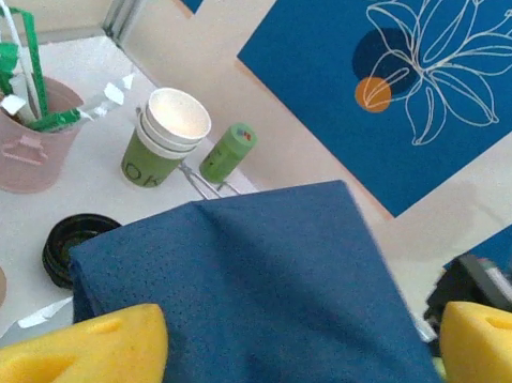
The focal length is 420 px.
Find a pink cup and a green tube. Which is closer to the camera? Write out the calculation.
Pink cup: at (20, 141), depth ≈ 44.2 cm
Green tube: at (228, 151), depth ≈ 67.2 cm
Depths: 44.2 < 67.2
Answer: pink cup
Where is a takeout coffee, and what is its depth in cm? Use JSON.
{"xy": [162, 139], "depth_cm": 53.5}
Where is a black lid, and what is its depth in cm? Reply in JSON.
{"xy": [61, 238], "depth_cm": 47.2}
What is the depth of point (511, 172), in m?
0.66
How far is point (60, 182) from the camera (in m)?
0.55
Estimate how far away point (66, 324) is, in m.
0.23
